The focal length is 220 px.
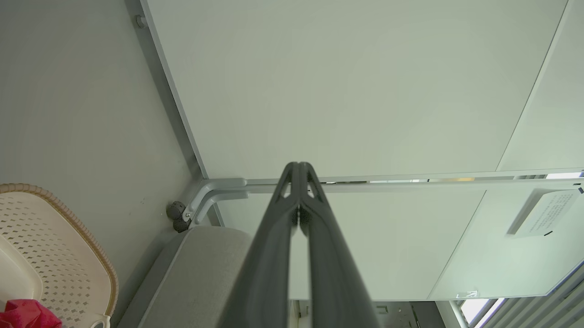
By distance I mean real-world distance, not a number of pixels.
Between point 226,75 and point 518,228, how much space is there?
141.4 centimetres

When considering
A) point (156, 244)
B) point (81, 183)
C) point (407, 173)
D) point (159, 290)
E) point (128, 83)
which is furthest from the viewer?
point (407, 173)

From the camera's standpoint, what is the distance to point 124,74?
23.96 inches

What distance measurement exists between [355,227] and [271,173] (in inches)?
18.90

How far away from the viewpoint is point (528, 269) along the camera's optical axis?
1.154 metres

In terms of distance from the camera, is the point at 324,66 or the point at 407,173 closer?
the point at 324,66

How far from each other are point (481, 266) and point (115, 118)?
1.734 m

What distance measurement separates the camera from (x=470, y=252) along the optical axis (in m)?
1.095

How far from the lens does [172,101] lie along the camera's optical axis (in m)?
0.824

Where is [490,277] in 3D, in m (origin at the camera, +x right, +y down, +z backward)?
(1.118, 0.684, -1.206)

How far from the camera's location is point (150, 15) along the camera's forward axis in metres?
0.604

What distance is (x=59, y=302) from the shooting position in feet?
1.207

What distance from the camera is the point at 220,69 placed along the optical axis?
2.227ft

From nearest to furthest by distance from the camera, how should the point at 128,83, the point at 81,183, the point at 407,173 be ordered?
the point at 81,183
the point at 128,83
the point at 407,173

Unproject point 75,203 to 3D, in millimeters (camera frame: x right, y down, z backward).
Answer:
(-474, 102, -464)

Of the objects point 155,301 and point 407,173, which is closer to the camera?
point 155,301

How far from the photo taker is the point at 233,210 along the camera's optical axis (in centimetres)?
102.1

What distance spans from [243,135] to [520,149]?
0.996m

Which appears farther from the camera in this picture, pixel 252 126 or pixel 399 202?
pixel 399 202

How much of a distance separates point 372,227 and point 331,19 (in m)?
0.865

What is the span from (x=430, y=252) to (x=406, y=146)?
67.6cm

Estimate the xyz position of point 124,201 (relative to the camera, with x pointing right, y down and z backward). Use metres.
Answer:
(-0.458, 0.122, -0.593)

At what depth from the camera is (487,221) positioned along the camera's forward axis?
0.971 meters
